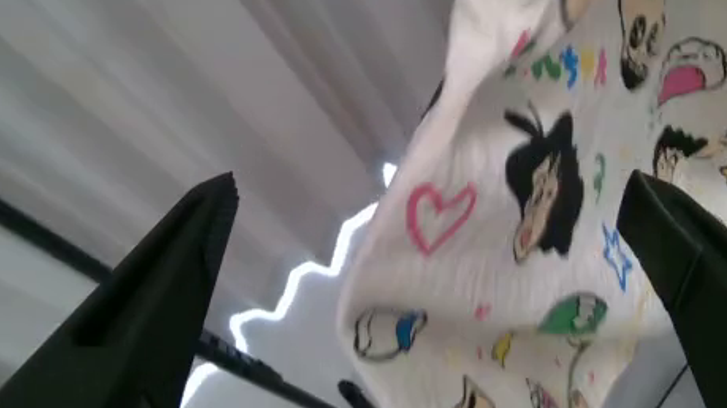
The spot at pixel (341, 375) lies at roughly 1249 mm from the camera.
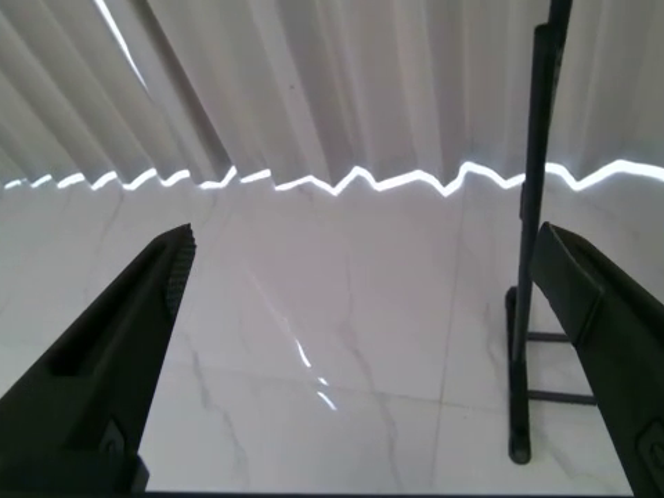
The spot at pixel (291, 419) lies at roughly 1016 mm from the camera.
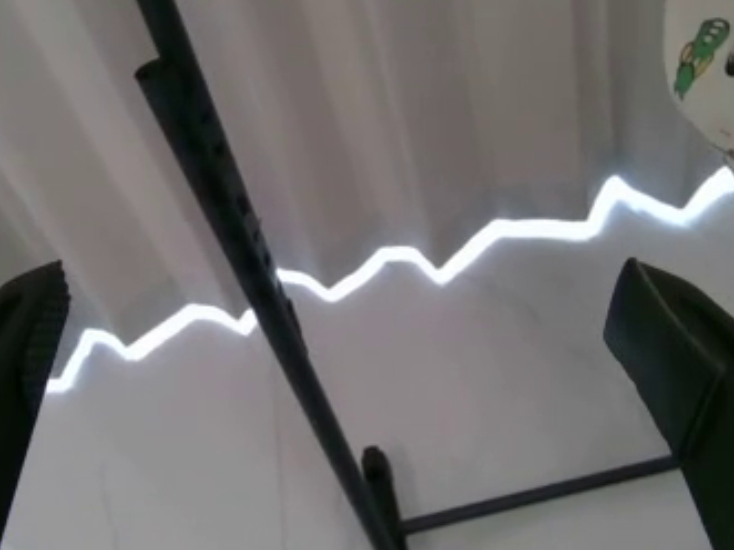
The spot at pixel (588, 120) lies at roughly 1177 mm from the camera.
